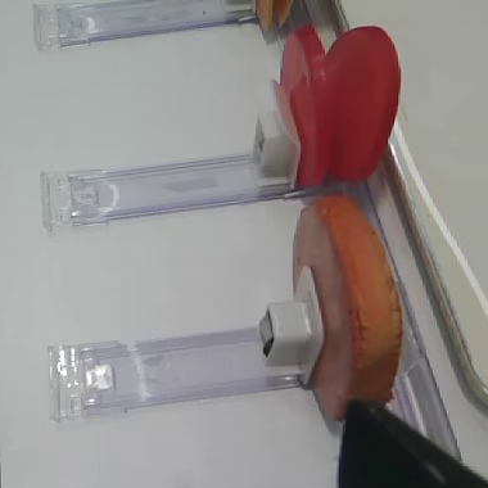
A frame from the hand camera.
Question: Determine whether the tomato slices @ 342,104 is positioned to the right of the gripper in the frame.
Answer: Yes

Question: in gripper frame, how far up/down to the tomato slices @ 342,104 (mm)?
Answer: You'd move 36 mm up.

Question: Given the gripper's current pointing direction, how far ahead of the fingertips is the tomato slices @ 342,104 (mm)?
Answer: The tomato slices @ 342,104: 223 mm.

